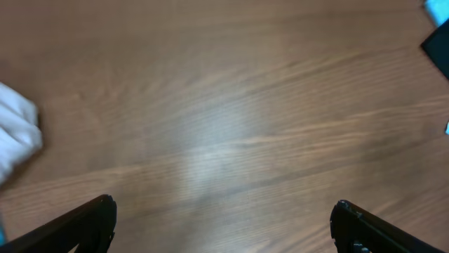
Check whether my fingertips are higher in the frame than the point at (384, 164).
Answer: no
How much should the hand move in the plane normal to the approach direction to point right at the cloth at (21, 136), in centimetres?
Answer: left 23.5 cm, down 5.3 cm
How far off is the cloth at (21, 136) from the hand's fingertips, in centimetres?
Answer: 28.8 cm
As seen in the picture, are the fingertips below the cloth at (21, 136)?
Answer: yes
